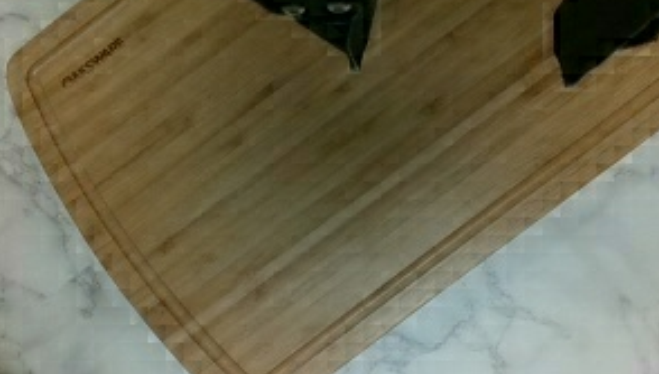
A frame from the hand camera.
<question>Tell me the distance from the camera to the cutting board located at column 326, row 200. Roughly is fine.</question>
<answer>Approximately 44 cm</answer>
<question>From where this photo was taken, how far away is the surface at column 95, row 83? Roughly is fine.</question>
<answer>Approximately 46 cm</answer>
<question>How far is the surface at column 247, row 240 from where the picture was taken? Roughly is fine.</question>
<answer>Approximately 44 cm</answer>
<question>Give me the range from the camera to the surface at column 274, row 361. Roughly is fine.</question>
<answer>Approximately 42 cm</answer>
<question>How far into the scene is the surface at column 79, row 238, counting from the camera? Roughly is fine.</question>
<answer>Approximately 46 cm</answer>
<question>What is the distance between the camera and the surface at column 5, row 354? Roughly is fine.</question>
<answer>Approximately 46 cm</answer>
